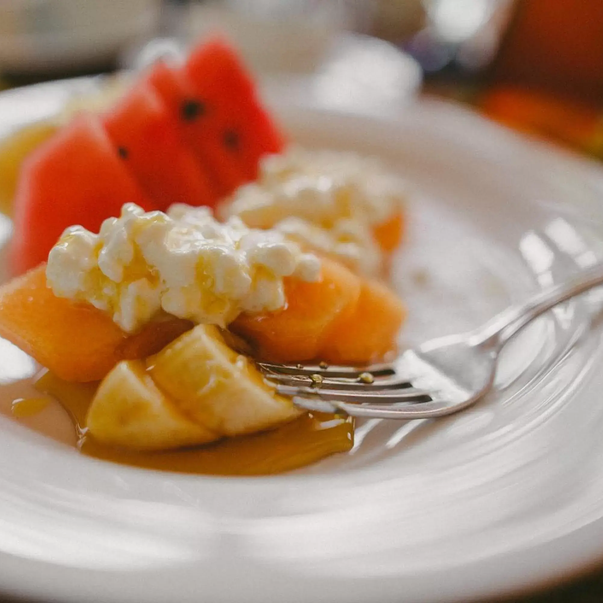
Prompt: From this vantage point, how far off is the sliced banana piece at (x=218, y=384)? Report lengths in cm. A rough figure will do. Leave out the unit.
Response: 26

Prompt: Work out how far the sliced banana piece at (x=218, y=384) is from the watermelon slice at (x=69, y=189). Report lengths in cm. A rough figure will do. Leave out the unit.
Response: 10

Prompt: what's the real distance the cantaloupe chunk at (x=67, y=328) to the cottage cheese at (x=176, y=266)
Report lengths in cm. A rough figure will do. Leave out the unit.
Response: 3

Prompt: how much behind the cottage cheese at (x=176, y=266) is the watermelon slice at (x=69, y=189)
Report lengths in cm. A rough figure will do. Leave out the unit.
Response: 6

